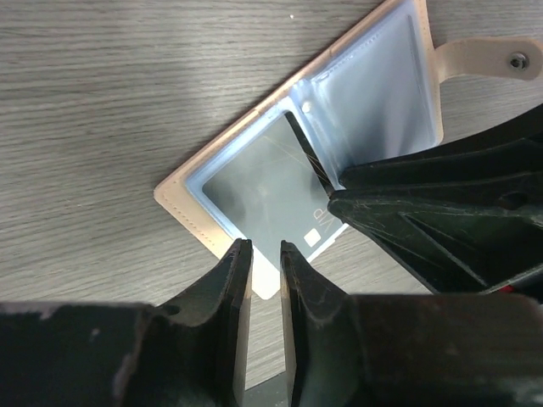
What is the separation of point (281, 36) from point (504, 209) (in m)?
0.110

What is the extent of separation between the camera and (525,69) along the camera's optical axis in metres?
0.160

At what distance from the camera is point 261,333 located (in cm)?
23.0

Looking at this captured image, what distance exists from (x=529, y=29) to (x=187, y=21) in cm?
22.3

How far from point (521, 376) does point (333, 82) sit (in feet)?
0.476

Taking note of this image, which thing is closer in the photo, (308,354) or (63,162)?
(308,354)

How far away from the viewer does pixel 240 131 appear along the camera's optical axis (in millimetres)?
150

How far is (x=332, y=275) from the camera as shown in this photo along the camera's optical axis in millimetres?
238

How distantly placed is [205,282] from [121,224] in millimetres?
69

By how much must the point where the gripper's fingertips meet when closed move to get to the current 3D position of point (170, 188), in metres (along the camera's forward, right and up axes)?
(-0.004, -0.041, 0.026)

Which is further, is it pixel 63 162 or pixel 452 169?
pixel 452 169

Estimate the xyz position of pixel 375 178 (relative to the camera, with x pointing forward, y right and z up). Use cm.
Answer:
(17.7, 5.5, 1.4)

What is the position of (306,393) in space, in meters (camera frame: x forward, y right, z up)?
(0.069, 0.007, -0.039)

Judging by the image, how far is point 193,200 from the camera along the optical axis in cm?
15.2

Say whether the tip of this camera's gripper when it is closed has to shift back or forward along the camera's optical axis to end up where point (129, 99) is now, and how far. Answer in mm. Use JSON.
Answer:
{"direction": "back", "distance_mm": 26}

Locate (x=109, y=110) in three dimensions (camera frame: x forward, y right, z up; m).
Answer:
(0.122, -0.060, 0.035)

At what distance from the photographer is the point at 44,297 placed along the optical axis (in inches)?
5.61

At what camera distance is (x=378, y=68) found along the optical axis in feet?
0.537

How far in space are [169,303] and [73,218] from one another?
3.14 inches

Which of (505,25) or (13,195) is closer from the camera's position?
(13,195)

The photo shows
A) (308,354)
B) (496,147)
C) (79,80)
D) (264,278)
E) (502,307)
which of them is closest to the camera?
(502,307)

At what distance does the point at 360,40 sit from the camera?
155mm

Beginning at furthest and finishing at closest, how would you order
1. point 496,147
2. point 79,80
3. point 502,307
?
point 496,147
point 79,80
point 502,307

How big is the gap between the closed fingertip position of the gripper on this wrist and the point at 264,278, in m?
0.051

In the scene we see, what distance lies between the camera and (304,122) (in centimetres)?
15.9

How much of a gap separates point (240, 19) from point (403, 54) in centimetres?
8.9

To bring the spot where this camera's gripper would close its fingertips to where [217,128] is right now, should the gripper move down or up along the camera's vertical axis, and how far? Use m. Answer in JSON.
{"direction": "up", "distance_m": 0.052}
